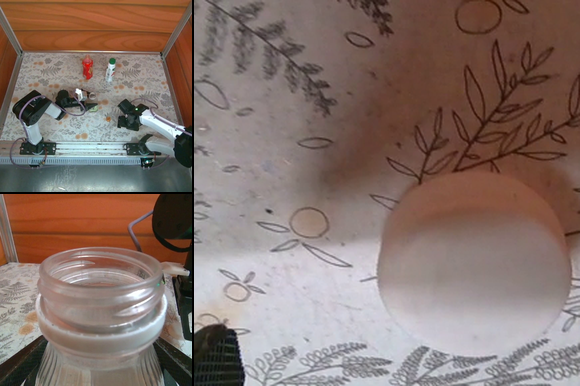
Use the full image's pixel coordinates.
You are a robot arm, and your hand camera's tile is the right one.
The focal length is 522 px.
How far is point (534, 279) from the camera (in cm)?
10.6
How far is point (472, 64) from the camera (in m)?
0.097
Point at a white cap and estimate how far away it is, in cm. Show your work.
Pixel: (475, 262)
Edge pixels: (377, 262), (569, 262)
Size in pixels = 569 - 377 = 192 px
True size: about 3.9 cm
Depth = focal length * true size / size in pixels = 522 * 3.9 / 192 = 10.6 cm
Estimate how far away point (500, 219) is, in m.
0.100
